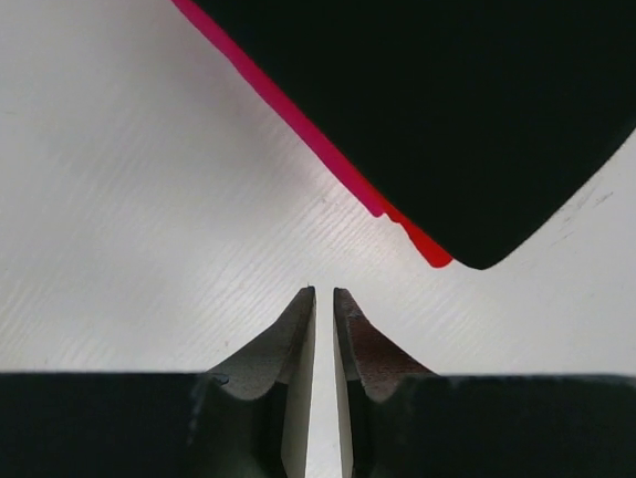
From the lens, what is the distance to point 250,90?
0.181 metres

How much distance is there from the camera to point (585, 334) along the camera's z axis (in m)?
0.268

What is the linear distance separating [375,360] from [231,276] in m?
0.139

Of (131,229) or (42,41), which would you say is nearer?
(42,41)

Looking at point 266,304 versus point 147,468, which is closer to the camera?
point 147,468

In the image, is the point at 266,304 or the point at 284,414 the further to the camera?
the point at 266,304

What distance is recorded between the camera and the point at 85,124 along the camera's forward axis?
0.177 metres

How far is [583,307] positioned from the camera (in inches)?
10.14

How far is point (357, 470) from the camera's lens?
0.211ft

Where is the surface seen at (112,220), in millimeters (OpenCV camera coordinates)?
(-91, -8, 194)

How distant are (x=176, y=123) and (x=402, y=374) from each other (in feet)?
0.483

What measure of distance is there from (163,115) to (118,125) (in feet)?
0.060

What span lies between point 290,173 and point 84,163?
8.6 cm

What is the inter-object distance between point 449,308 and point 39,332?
0.691ft

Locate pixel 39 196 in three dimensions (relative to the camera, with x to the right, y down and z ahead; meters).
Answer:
(-0.118, -0.018, 0.185)

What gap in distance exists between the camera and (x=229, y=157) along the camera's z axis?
0.191m

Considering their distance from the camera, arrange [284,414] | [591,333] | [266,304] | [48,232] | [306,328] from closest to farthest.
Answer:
[284,414] → [306,328] → [48,232] → [266,304] → [591,333]

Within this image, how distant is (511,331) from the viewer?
0.256 metres

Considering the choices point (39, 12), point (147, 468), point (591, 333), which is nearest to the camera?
point (147, 468)

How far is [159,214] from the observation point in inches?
7.70

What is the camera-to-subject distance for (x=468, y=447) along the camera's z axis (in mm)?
30

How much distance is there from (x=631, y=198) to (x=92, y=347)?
295 mm

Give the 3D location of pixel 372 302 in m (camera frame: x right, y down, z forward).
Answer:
(0.029, 0.034, 0.231)
